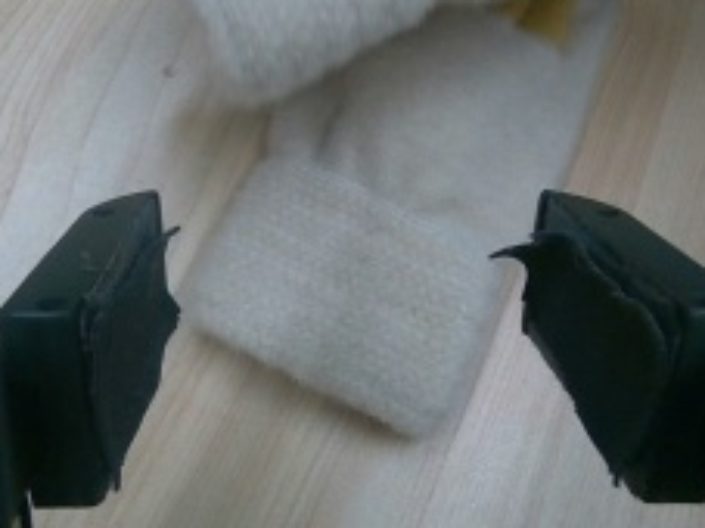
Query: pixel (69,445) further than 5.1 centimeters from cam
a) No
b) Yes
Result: b)
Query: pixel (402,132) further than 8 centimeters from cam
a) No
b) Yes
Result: b)
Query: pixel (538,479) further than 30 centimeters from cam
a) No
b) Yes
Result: a)
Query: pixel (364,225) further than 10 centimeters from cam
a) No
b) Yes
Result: b)
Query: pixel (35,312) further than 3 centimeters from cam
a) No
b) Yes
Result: b)
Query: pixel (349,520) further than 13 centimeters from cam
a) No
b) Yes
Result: b)
